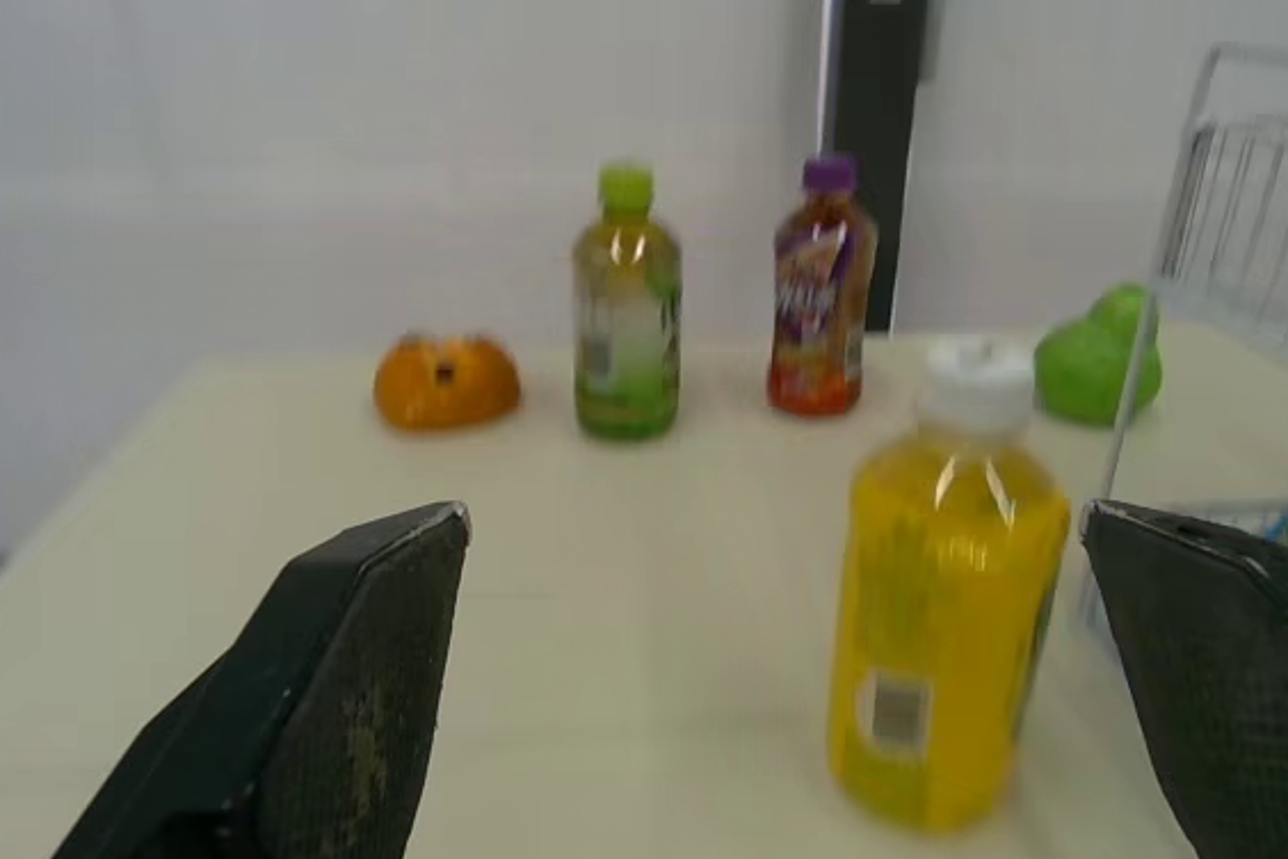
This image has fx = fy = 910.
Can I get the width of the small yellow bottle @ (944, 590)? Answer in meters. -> That'd be about 0.058 m.
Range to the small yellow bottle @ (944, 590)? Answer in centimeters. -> I'd estimate 23.7 cm.
